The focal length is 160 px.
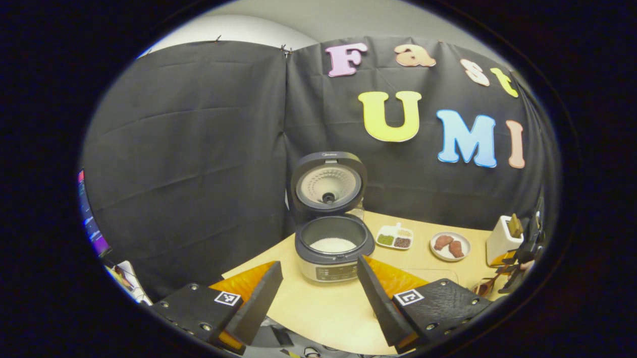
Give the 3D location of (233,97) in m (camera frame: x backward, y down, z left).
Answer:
(-0.788, -0.591, 0.531)

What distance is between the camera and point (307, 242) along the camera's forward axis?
1.657 feet

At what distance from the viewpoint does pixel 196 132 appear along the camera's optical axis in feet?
2.186

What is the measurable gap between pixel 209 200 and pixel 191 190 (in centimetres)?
12.7

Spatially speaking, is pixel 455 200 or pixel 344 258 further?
pixel 455 200

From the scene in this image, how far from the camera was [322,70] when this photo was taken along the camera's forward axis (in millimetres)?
856

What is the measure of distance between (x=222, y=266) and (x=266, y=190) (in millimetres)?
674

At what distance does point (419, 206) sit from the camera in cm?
78.9

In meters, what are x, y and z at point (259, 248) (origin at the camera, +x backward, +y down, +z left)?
(-0.962, 0.544, 0.408)

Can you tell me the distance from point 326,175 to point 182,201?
784mm

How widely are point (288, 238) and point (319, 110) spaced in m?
0.874

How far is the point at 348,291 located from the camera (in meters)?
0.377

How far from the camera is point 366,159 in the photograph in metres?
0.894

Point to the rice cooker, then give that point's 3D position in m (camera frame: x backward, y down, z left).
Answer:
(332, 235), at (-0.572, 0.243, -0.054)

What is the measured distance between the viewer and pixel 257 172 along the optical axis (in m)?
0.958

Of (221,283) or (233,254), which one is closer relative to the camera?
(221,283)

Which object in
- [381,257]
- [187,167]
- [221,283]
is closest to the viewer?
[221,283]

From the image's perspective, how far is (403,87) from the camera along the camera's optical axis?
0.652 m
